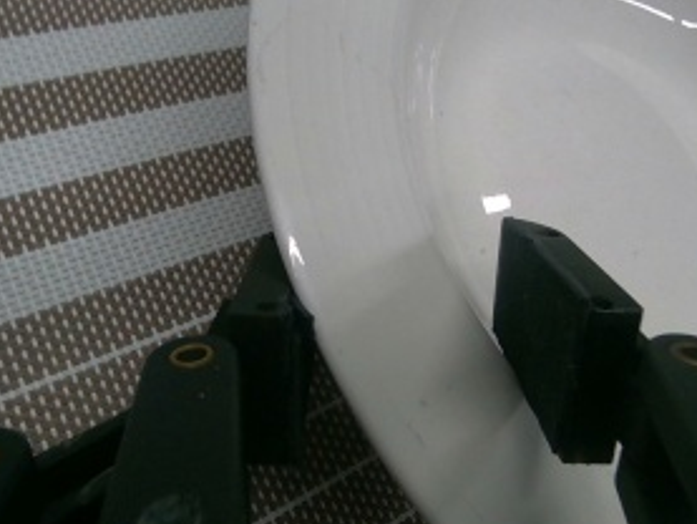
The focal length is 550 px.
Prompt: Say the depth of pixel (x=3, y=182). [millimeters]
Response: 100mm

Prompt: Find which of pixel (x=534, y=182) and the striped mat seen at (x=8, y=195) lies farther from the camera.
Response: pixel (x=534, y=182)

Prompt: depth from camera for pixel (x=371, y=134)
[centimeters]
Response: 8.5cm

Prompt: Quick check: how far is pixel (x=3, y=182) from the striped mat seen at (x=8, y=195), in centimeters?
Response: 0.3cm

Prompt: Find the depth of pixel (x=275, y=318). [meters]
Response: 0.071m

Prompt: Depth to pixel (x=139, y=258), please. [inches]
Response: 4.1in

